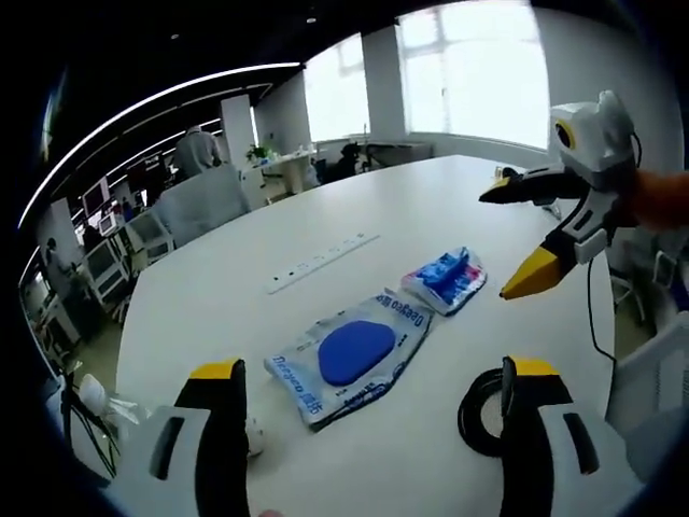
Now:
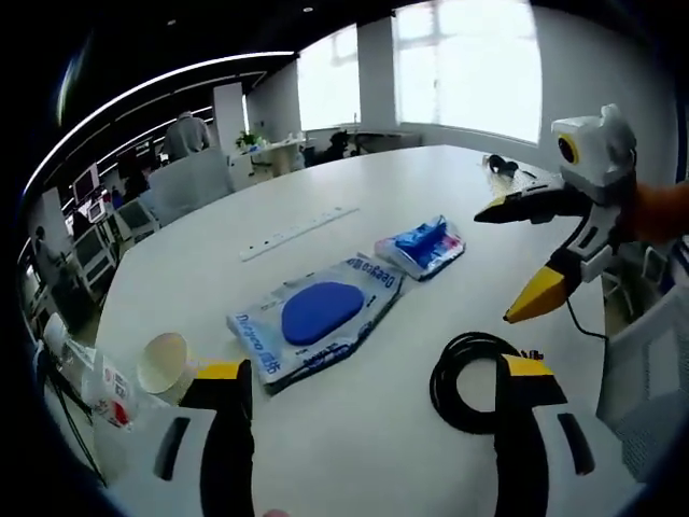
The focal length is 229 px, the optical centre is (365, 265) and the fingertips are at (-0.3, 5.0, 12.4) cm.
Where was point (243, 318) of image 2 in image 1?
[280, 360]
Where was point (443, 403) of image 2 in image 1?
[468, 431]
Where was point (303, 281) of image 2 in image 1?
[335, 320]
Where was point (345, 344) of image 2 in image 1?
[381, 383]
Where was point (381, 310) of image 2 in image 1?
[413, 350]
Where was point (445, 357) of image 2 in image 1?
[472, 390]
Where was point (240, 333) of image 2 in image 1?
[279, 375]
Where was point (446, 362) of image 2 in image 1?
[472, 394]
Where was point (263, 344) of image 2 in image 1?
[303, 385]
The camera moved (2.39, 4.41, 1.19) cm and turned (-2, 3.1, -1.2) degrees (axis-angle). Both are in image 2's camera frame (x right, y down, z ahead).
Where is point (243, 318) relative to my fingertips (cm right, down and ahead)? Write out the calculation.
Same point in image 1: (280, 360)
Lens distortion: too large to triangulate
Estimated depth ≈ 24.2 cm
Right of the camera ≈ -14.7 cm
Down from the camera ≈ 6.4 cm
From the fingertips = (right, down, depth) − fingertips = (-14.7, 6.4, 24.2) − (-0.3, 5.0, 12.4) = (-14.4, 1.4, 11.8) cm
Between the fingers? no
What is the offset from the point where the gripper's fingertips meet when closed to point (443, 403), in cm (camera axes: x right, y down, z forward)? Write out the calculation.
Same point in image 1: (468, 431)
Lens distortion: too large to triangulate
Estimated depth ≈ 17.0 cm
Right of the camera ≈ 7.0 cm
Down from the camera ≈ 12.5 cm
From the fingertips = (right, down, depth) − fingertips = (7.0, 12.5, 17.0) − (-0.3, 5.0, 12.4) = (7.3, 7.5, 4.6) cm
Between the fingers? no
